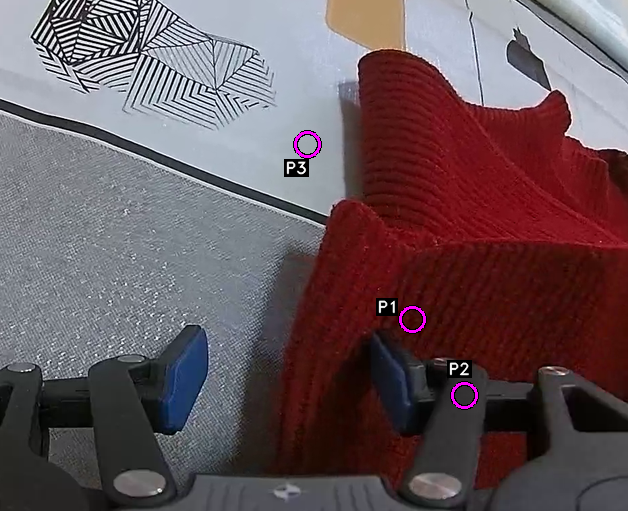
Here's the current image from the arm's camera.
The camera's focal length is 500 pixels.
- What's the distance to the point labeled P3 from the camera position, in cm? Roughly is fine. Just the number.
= 23
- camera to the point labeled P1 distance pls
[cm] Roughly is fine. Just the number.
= 17
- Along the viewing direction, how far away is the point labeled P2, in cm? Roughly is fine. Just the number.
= 9
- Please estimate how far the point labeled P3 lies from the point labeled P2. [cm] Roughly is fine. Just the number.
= 17
